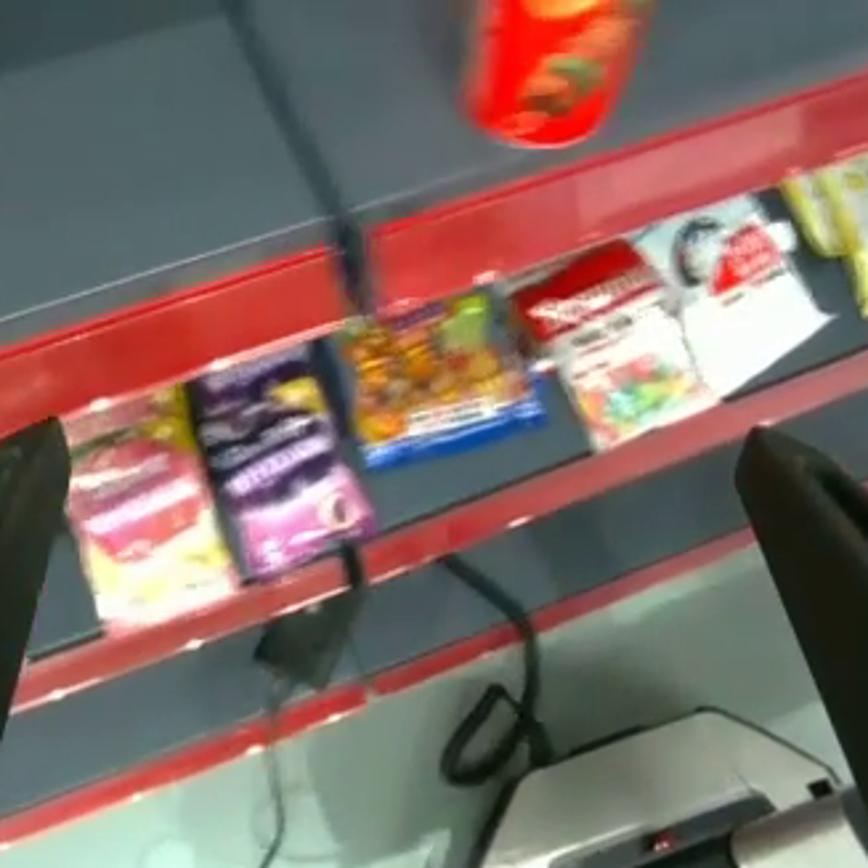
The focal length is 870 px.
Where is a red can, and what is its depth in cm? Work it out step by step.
Pixel: (553, 43)
Edges: (471, 72), (627, 72)
Size in pixels = 627 - 471 = 156 px
Physical size ≈ 6.3 cm
Distance = focal length × physical size / size in pixels = 870 × 6.3 / 156 = 35.1 cm
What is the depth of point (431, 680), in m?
1.19
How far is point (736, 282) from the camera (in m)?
0.79
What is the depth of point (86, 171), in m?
0.37
